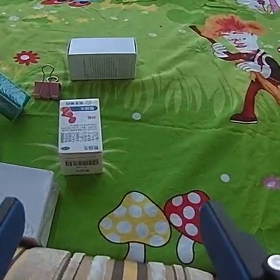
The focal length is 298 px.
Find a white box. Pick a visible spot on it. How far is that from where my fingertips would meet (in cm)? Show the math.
Where the fingertips would meet: pixel (115, 204), depth ~ 12.9 cm
White box: pixel (102, 58), depth ~ 35.2 cm
Forward = object depth - fingertip depth = 35.2 - 12.9 = 22.3 cm
Right of the fingertips ~ -1.2 cm
Down from the fingertips ~ -11.4 cm
Distance = sqrt(forward**2 + right**2 + down**2) = sqrt(22.3**2 + (-1.2)**2 + (-11.4)**2) = 25.1 cm
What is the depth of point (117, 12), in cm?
48.9
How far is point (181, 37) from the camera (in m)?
0.441
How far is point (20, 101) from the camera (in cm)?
32.1
